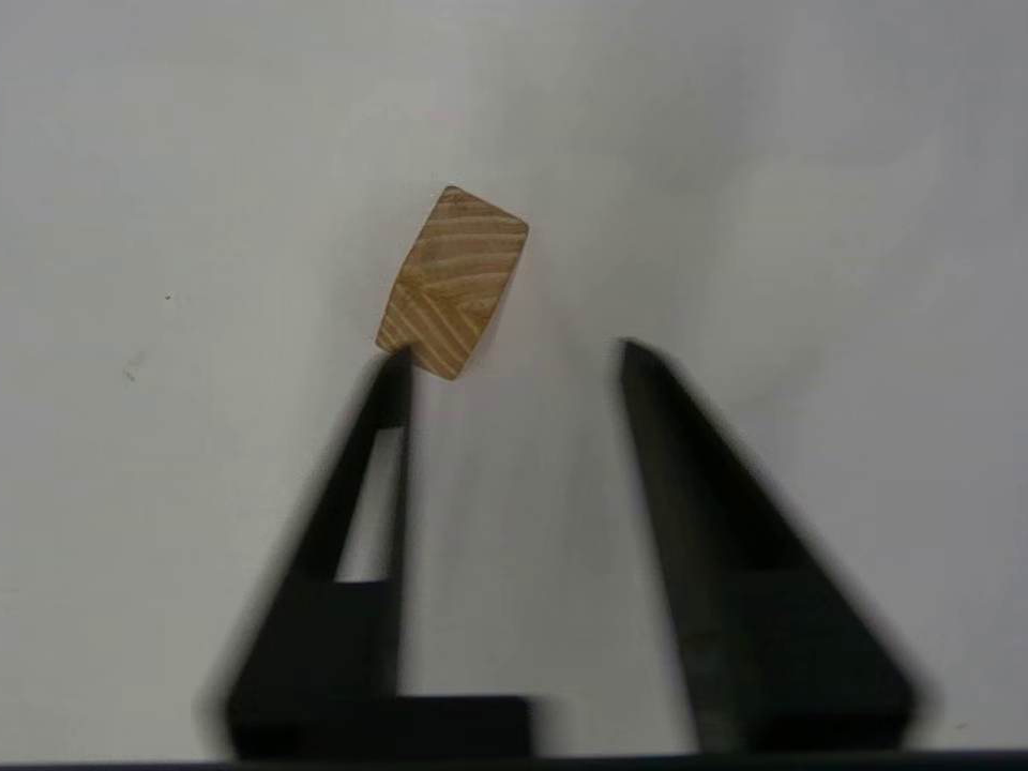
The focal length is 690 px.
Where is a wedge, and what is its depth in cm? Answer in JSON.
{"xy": [453, 281], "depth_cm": 16.8}
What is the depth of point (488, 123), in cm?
17.7
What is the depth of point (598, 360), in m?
0.193
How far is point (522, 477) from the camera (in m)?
0.203
